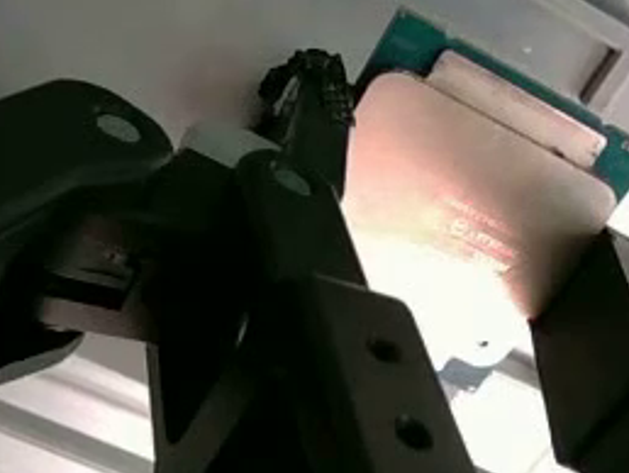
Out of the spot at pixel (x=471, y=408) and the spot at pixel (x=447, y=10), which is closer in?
The spot at pixel (x=447, y=10).

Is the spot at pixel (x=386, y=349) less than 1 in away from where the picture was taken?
No.

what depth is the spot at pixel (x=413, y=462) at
3.1 in.

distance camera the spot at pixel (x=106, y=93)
4.6 in.

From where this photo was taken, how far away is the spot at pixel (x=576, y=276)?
6.0 in.

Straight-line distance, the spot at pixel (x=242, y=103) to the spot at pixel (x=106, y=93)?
3.6 in.

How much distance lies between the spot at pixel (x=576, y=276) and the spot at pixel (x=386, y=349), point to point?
2.8 in.

